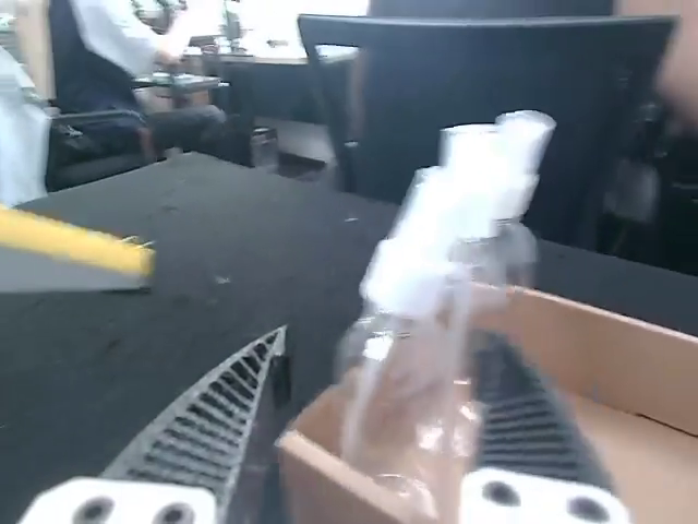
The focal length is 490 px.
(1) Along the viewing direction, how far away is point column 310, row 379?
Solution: 326 mm
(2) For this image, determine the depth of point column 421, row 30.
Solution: 586 mm
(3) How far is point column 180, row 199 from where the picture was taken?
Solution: 610 mm
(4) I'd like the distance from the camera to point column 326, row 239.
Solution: 506 mm
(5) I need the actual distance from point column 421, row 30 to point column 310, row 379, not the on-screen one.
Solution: 450 mm
